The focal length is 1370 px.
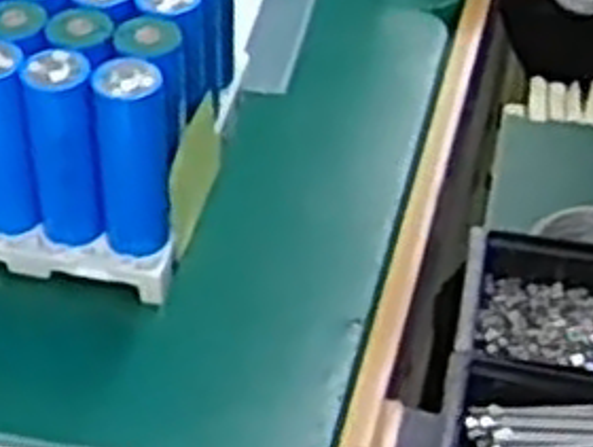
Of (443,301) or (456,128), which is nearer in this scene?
(443,301)

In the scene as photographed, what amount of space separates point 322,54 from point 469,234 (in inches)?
10.71

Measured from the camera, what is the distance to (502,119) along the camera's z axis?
42.10 inches

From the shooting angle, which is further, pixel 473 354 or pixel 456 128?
pixel 456 128

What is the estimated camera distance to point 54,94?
785 mm

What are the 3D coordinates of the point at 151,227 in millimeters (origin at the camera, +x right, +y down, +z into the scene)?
(-90, 2, 848)

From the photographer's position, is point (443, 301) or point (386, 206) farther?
point (386, 206)

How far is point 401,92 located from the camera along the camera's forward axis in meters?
1.062

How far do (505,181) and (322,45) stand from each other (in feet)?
0.630

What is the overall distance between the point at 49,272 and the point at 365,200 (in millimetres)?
243

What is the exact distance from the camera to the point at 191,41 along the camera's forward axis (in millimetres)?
837

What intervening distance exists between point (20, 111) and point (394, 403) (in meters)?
0.278

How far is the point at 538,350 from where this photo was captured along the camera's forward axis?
0.843 metres

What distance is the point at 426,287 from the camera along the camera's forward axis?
33.94 inches

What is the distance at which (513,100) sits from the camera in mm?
1088

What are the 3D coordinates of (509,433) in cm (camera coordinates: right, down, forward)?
(11.6, 11.5, 76.0)

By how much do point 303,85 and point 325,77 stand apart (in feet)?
0.087

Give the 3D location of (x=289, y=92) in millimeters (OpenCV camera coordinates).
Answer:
(-6, -98, 1038)

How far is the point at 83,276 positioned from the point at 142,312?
0.144ft

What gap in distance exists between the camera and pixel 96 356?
2.700ft

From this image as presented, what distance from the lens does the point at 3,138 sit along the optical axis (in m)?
0.818
